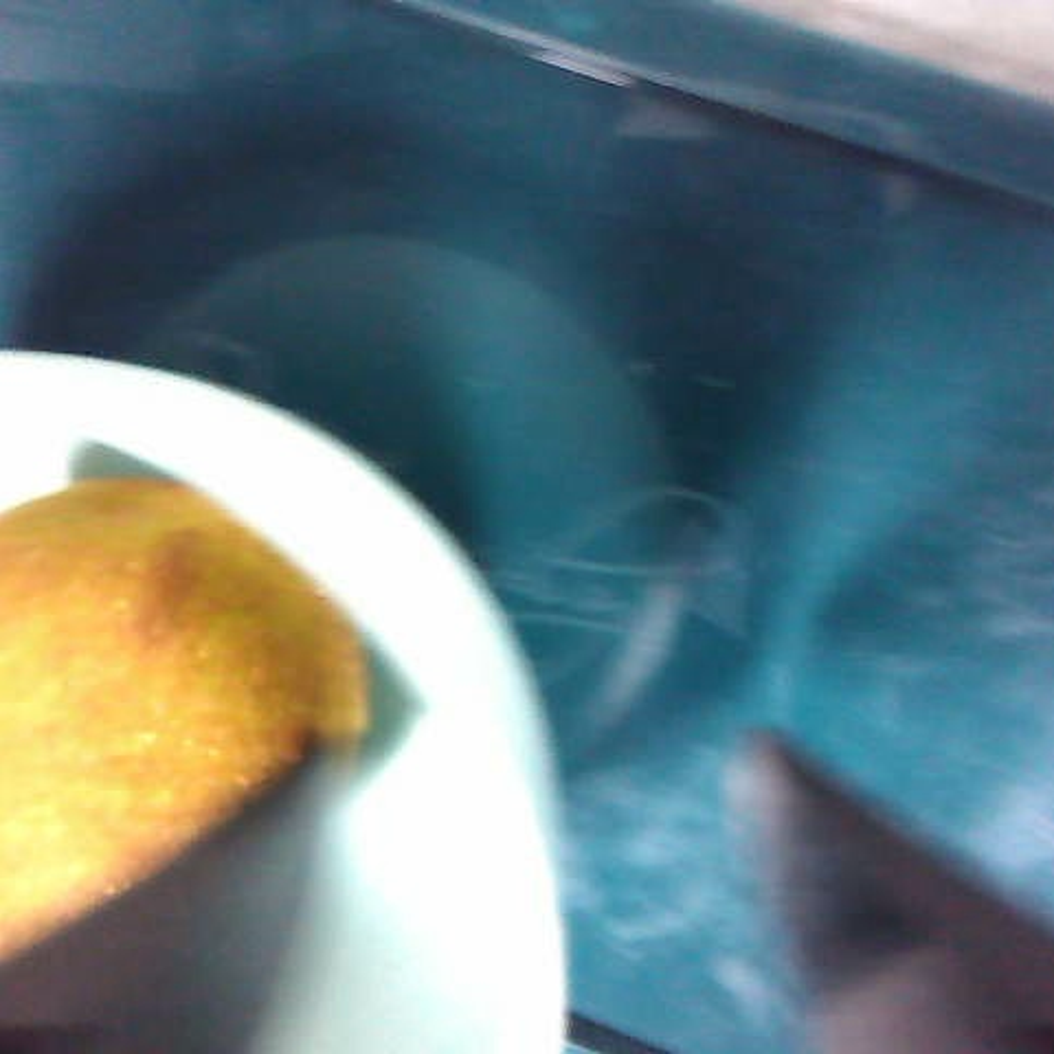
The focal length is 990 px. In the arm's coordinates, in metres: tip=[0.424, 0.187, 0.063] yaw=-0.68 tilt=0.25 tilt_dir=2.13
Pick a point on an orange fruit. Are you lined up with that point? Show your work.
Orange fruit: at (117, 664)
Going straight down, the gripper lands at: (550, 761)
Offset right in the image ≈ -0.041 m
Offset up in the image ≈ 0.019 m
Image right, in the arm's axes = (cos(yaw), sin(yaw)) = (cos(-0.68), sin(-0.68)) = (0.778, -0.629)
Image up, in the arm's axes = (-sin(yaw), cos(yaw)) = (0.629, 0.778)
Move = offset right × image right + offset up × image up = -0.041 × (0.778, -0.629) + 0.019 × (0.629, 0.778) = (-0.020, 0.041) m
New position = tip + move = (0.424, 0.187) + (-0.020, 0.041) = (0.404, 0.228) m
Distance to move = √((-0.020)² + 0.041²) = 0.046 m
Lined up (within 0.02 m)? 0.046 ≥ 0.02, so no
